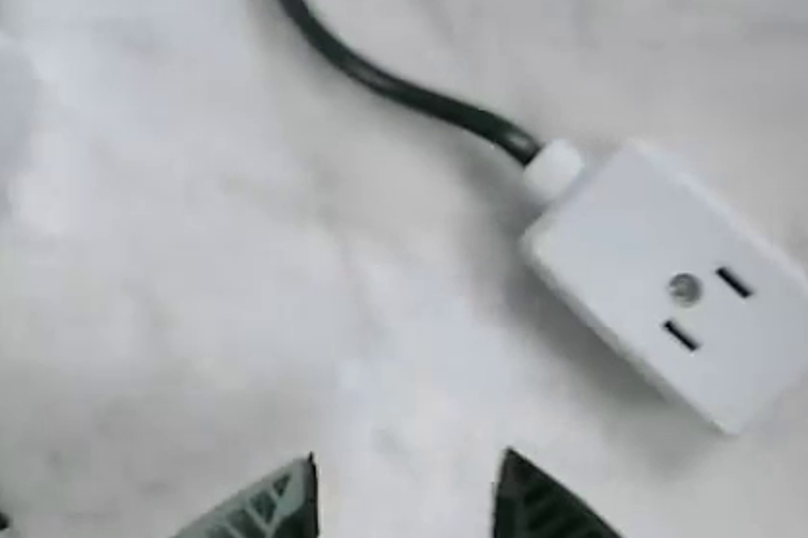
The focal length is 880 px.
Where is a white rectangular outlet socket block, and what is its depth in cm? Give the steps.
Position in the image: (708, 308)
Opposite edges: (568, 184), (791, 382)
Size in the image = sqrt((791 - 568)^2 + (382 - 184)^2) = 298 px
Physical size: about 5.3 cm
Distance = focal length * physical size / size in the image = 880 * 5.3 / 298 = 15.7 cm
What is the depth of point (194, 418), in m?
0.168
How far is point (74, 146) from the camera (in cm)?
15.4
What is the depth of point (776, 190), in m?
0.148
